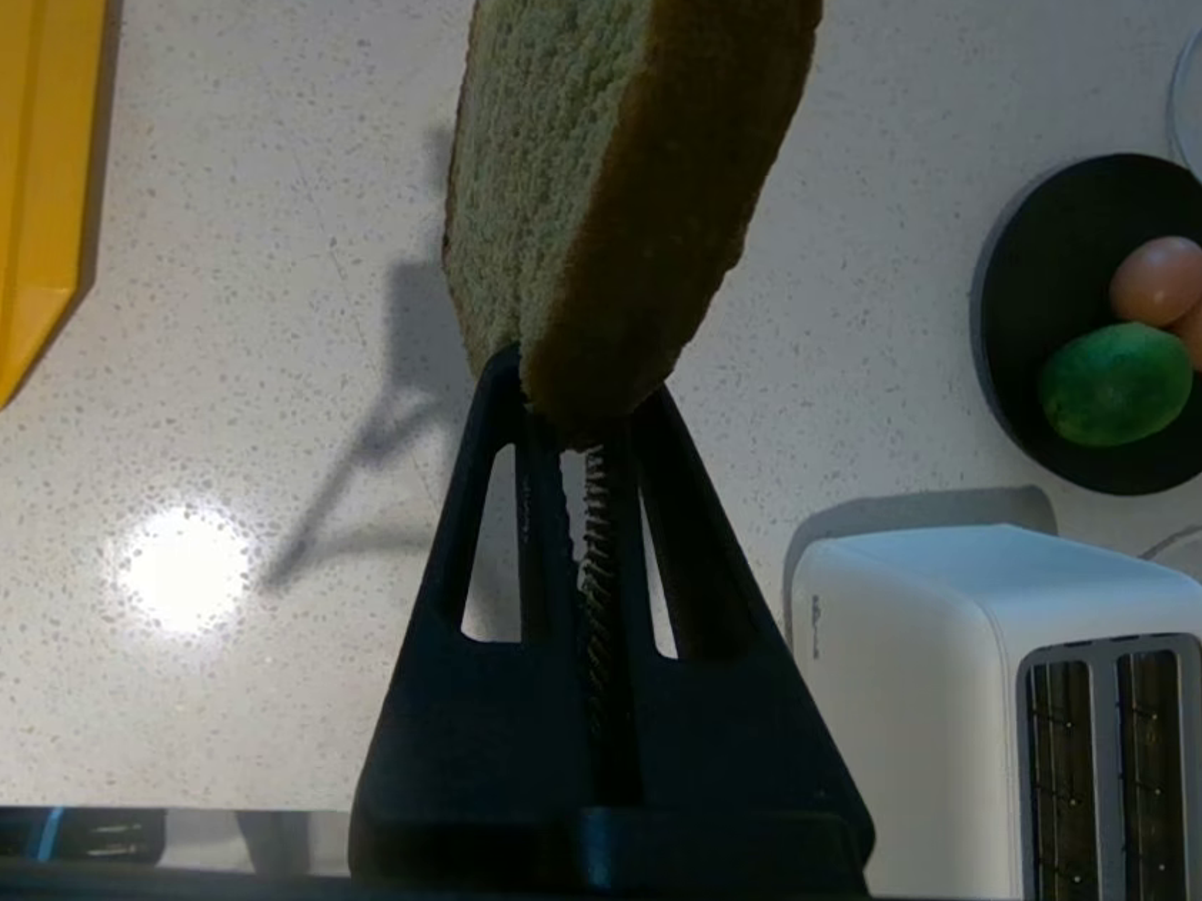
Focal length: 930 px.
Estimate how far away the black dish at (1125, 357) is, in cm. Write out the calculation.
Actual size ≈ 20.3 cm
Edges: (1100, 155), (1142, 494)
Size in the image = √((1142 - 1100)² + (494 - 155)²) = 342 px
Distance from the camera = focal length × actual size / size in the image = 930 × 20.3 / 342 = 55.2 cm
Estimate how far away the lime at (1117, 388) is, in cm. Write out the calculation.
Actual size ≈ 6.5 cm
Edges: (1092, 331), (1140, 441)
Size in the image = √((1140 - 1092)² + (441 - 331)²) = 120 px
Distance from the camera = focal length × actual size / size in the image = 930 × 6.5 / 120 = 50.4 cm
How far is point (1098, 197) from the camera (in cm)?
54.6
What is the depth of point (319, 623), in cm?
47.4
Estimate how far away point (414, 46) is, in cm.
48.2
